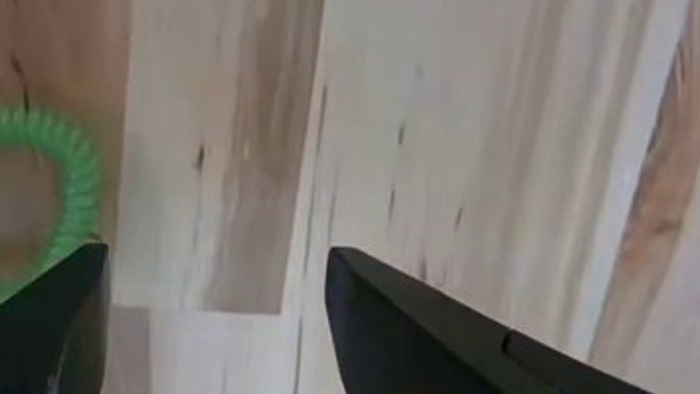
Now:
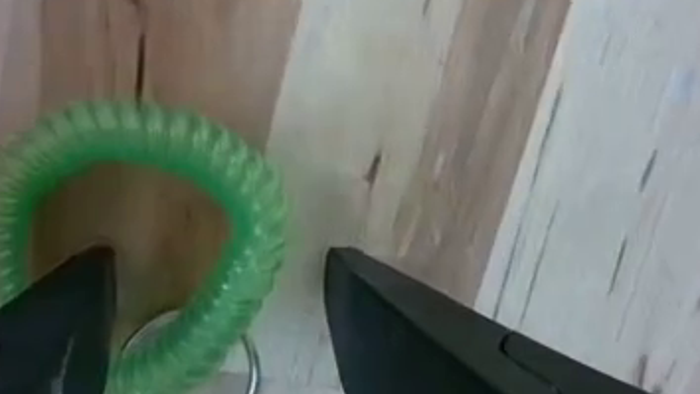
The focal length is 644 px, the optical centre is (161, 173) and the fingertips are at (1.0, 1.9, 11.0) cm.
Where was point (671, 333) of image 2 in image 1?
[440, 245]
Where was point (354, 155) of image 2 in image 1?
[185, 151]
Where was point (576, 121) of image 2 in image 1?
[341, 109]
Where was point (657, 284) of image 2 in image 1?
[423, 215]
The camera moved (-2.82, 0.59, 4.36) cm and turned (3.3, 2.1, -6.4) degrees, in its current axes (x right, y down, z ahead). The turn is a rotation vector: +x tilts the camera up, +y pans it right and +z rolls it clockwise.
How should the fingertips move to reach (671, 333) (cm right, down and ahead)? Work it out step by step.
Match in image 1: (440, 245)
Lens distortion: small
Corrected for the turn = (440, 245) rotated by (-3.3, -2.1, 6.4) degrees = (403, 311)
Disparity in x = 403 - 671 = -268 px
Pixels from centre = 403 - 161 = 242 px
Depth = (focal length × move right - pixels from centre × move ahead) / disparity = (644 × (-2.82) - 242 × 4.36) / (-268) = (-1816.08 - 1055.12) / (-268) = -2871.2 / (-268) = 10.7 cm
Right of the camera = (x - centre x) × depth / focal length = (671 - 161) × 10.7 / 644 = 8.5 cm
Down from the camera = (y - centre y) × depth / focal length = (333 - 173) × 10.7 / 644 = 2.7 cm
From the fingertips = (right, down, depth) - fingertips = (8.5, 2.7, 10.7) - (1.0, 1.9, 11.0) = (7.5, 0.8, -0.3) cm
Between the fingers? no
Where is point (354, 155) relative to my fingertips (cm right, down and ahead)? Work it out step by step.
Match in image 1: (185, 151)
Lens distortion: small
Corrected for the turn = (185, 151) rotated by (-3.3, -2.1, 6.4) degrees = (162, 190)
Disparity in x = 162 - 354 = -192 px
Pixels from centre = 162 - 161 = 1 px
Depth = (focal length × move right - pixels from centre × move ahead) / disparity = (644 × (-2.82) - 1 × 4.36) / (-192) = (-1816.08 - 4.36) / (-192) = -1820.44 / (-192) = 9.5 cm
Right of the camera = (x - centre x) × depth / focal length = (354 - 161) × 9.5 / 644 = 2.8 cm
Down from the camera = (y - centre y) × depth / focal length = (155 - 173) × 9.5 / 644 = -0.3 cm
From the fingertips = (right, down, depth) - fingertips = (2.8, -0.3, 9.5) - (1.0, 1.9, 11.0) = (1.8, -2.2, -1.5) cm
Between the fingers? no
